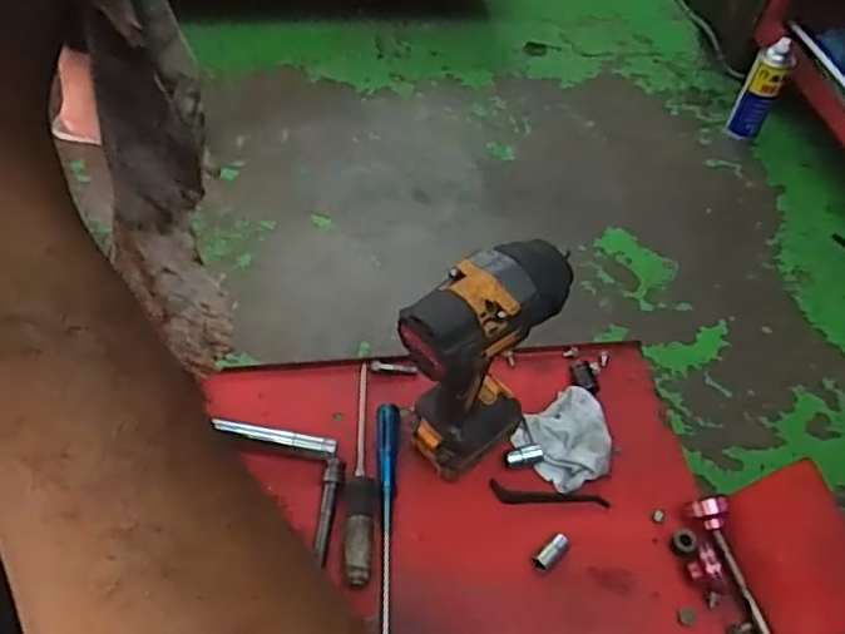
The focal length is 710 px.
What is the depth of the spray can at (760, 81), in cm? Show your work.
Edges: (787, 36), (736, 137)
Real span across the line of sight ≈ 21.7 cm
Apparent span = √((787 - 736)² + (137 - 36)²) = 113 px
Distance = focal length × real span / apparent span = 710 × 21.7 / 113 = 136.3 cm
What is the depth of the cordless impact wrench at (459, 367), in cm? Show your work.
Edges: (540, 239), (448, 479)
Real span across the line of sight ≈ 24.6 cm
Apparent span = √((540 - 448)² + (479 - 239)²) = 257 px
Distance = focal length × real span / apparent span = 710 × 24.6 / 257 = 68.0 cm
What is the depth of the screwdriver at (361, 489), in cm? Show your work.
Edges: (365, 362), (356, 587)
Real span across the line of sight ≈ 23.6 cm
Apparent span = √((365 - 356)² + (587 - 362)²) = 225 px
Distance = focal length × real span / apparent span = 710 × 23.6 / 225 = 74.5 cm
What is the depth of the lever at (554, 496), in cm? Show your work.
Edges: (490, 488), (609, 507)
Real span across the line of sight ≈ 12.7 cm
Apparent span = √((609 - 490)² + (507 - 488)²) = 121 px
Distance = focal length × real span / apparent span = 710 × 12.7 / 121 = 74.5 cm
